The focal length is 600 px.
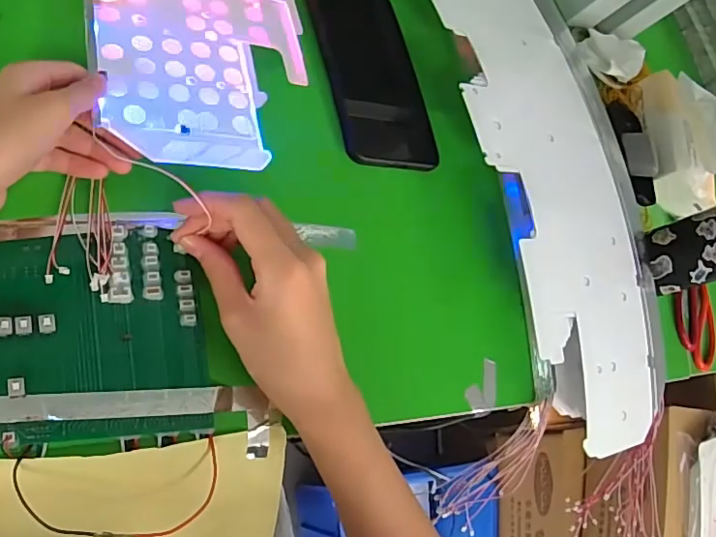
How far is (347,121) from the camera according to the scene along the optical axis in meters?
0.41

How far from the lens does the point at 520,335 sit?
17.61 inches

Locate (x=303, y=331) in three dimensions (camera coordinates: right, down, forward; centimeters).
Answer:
(-2.8, 3.1, 29.7)

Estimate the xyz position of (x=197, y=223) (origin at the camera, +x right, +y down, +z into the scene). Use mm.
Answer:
(-86, -25, 316)

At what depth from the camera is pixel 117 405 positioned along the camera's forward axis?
0.28m

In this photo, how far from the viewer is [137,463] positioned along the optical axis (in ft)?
0.93

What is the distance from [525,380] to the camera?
1.452 ft

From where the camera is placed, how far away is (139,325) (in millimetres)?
302

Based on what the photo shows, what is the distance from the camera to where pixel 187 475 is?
29.7 cm

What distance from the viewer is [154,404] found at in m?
0.29

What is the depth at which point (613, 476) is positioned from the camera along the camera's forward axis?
0.49 m
